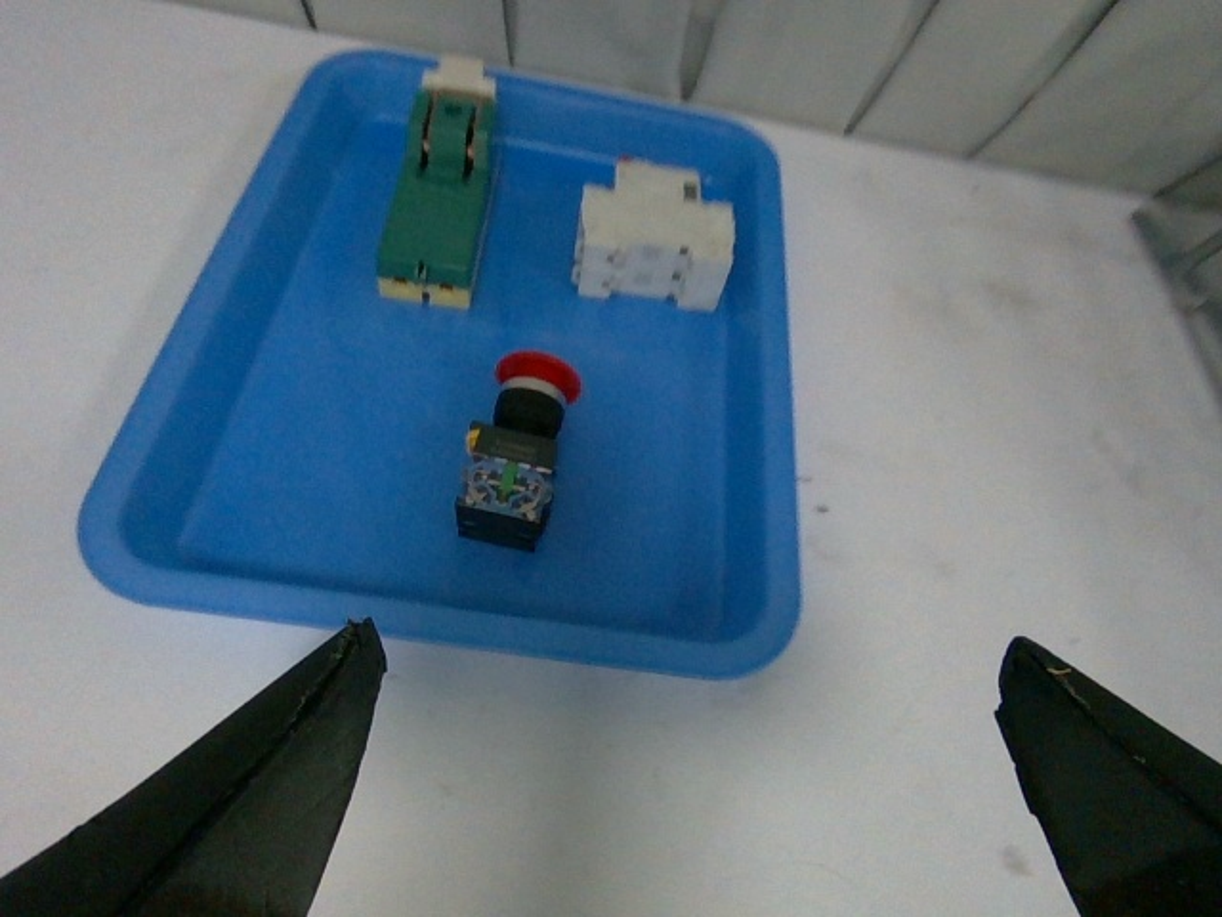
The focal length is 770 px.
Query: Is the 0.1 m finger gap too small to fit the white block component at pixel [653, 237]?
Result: no
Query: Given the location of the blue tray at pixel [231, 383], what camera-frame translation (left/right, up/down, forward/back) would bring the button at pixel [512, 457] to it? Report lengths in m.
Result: 0.123 m left; 0.032 m up; 0.025 m forward
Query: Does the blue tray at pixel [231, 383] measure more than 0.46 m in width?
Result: no
